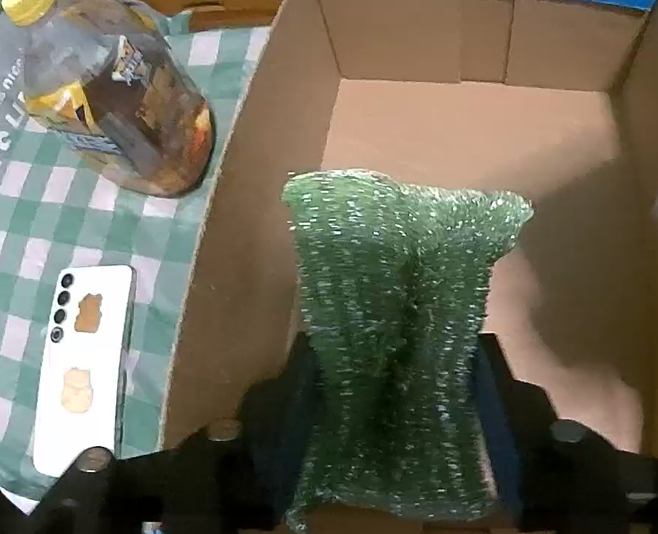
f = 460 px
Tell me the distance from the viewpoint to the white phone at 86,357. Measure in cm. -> Somewhere near 28.4cm.
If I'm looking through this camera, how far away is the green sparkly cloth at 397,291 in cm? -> That's 12.4cm.
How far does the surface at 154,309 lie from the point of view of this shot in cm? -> 30.2cm.
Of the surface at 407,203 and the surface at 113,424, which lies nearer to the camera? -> The surface at 407,203 is nearer the lens.
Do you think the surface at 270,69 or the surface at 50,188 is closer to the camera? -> The surface at 270,69.
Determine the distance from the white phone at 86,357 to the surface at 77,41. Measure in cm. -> Estimated: 20.5cm.
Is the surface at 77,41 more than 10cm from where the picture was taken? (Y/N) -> Y
